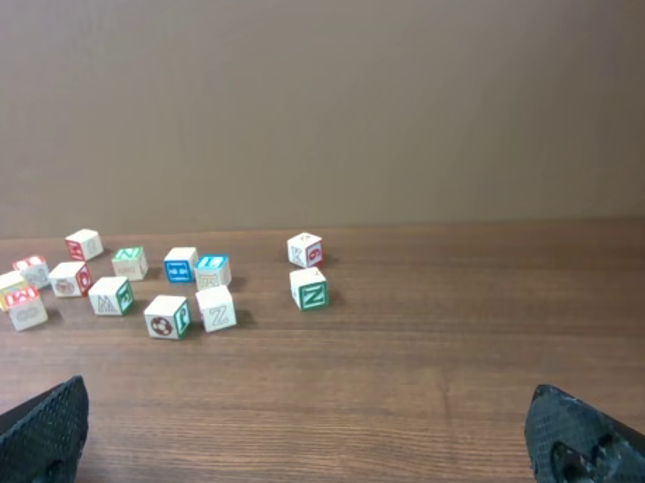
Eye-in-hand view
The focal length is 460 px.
Operator: The red-faced cube @ (304, 246) sideways from the fingers: how far?
Robot: 7 millimetres left
Operator: How far from the camera would you say the red-faced cube @ (304, 246) is?
Robot: 523 millimetres
